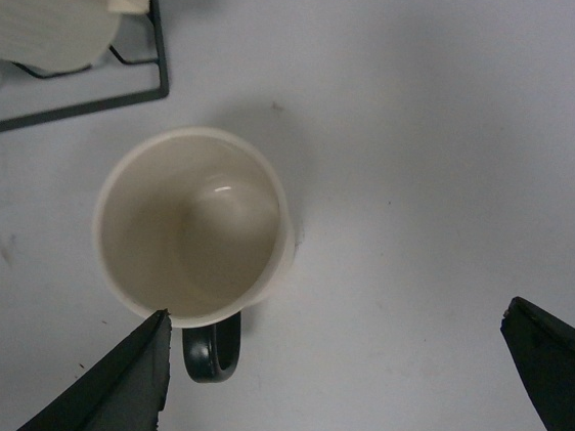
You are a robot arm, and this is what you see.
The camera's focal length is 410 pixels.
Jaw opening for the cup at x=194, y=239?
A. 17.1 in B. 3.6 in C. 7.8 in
B. 3.6 in
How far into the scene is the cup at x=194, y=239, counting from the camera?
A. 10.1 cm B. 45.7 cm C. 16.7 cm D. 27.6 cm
D. 27.6 cm
